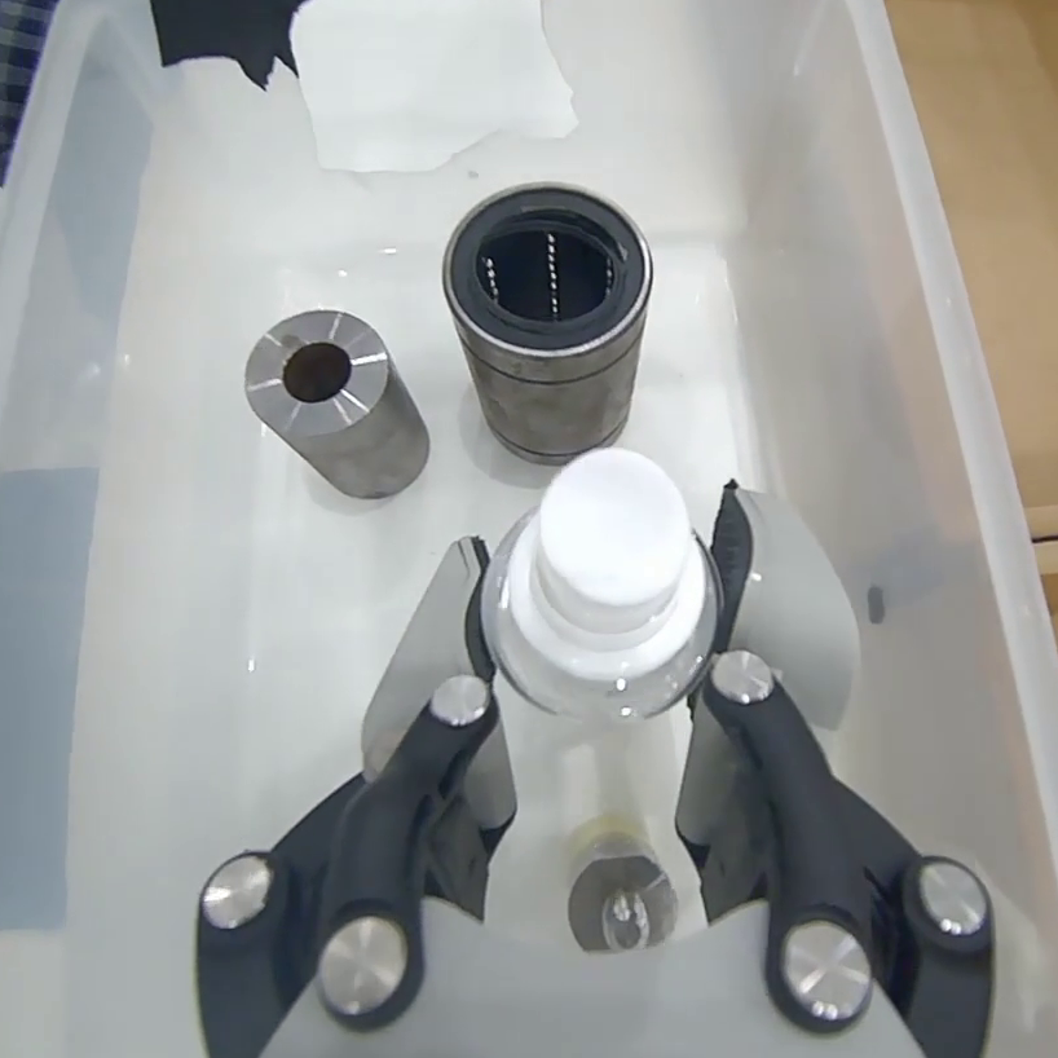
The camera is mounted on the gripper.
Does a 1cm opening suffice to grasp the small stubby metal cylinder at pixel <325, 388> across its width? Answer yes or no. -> No
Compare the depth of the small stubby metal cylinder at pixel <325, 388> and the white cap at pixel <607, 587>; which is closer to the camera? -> white cap
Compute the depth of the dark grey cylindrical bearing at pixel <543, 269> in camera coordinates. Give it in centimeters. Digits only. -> 16.7
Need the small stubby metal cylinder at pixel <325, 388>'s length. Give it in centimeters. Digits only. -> 5.7
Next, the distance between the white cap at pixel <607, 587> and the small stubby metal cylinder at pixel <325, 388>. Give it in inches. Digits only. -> 5.2
